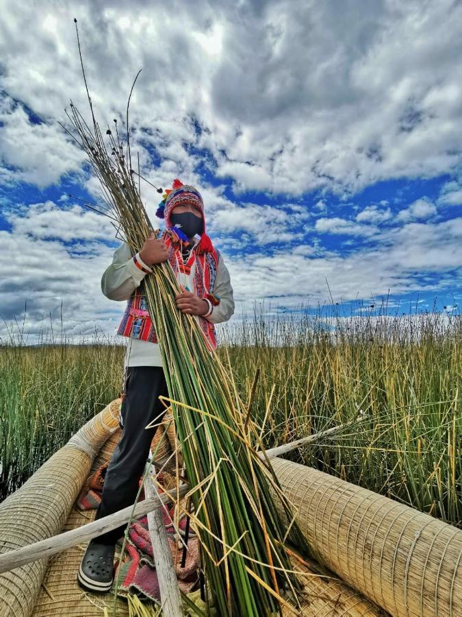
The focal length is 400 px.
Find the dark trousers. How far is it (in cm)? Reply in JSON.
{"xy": [132, 441], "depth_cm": 158.9}
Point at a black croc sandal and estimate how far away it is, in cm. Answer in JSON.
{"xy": [97, 567], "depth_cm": 153.6}
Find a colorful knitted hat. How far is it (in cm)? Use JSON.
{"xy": [183, 198], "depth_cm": 187.0}
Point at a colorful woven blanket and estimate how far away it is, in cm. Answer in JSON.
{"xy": [142, 548], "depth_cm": 171.1}
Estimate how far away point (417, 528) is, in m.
1.31
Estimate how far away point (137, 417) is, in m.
1.60
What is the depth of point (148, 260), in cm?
153.8
